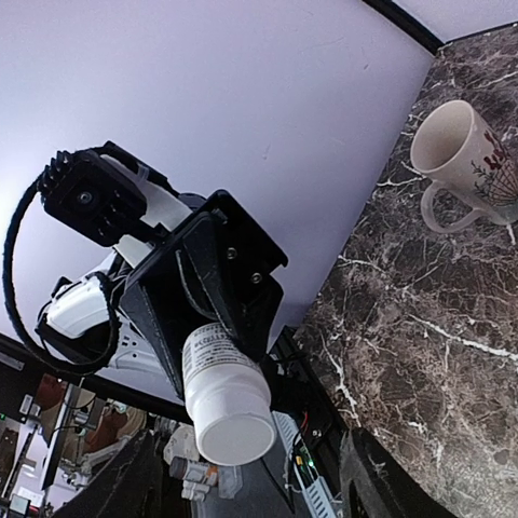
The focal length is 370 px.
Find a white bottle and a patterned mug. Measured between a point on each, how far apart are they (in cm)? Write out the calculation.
White bottle: at (225, 385), depth ~ 12.6 cm
Patterned mug: at (484, 173), depth ~ 31.0 cm
Difference in the image plane ~ 27.4 cm
Depth difference = 31.0 - 12.6 = 18.4 cm
Total distance = sqrt(difference in the image plane**2 + depth difference**2) = sqrt(27.4**2 + 18.4**2) = 33.0 cm
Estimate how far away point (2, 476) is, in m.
3.624
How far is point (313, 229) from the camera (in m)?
0.742
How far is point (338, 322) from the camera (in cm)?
62.2
